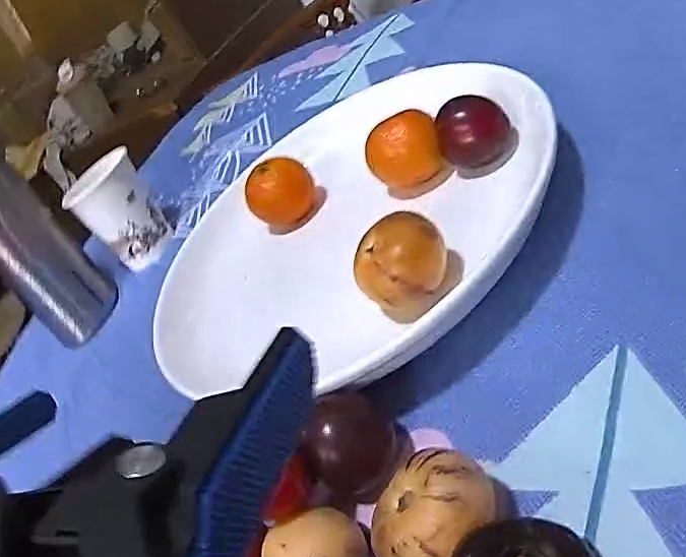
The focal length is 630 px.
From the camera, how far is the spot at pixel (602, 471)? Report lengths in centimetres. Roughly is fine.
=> ~19 cm
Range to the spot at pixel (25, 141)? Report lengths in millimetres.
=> ~1867 mm
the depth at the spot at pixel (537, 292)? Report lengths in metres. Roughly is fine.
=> ~0.26 m
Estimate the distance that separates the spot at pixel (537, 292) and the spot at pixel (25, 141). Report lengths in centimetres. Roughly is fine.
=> ~202 cm
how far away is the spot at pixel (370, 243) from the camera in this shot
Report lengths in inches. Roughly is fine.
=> ~11 in
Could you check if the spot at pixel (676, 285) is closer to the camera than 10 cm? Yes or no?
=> No
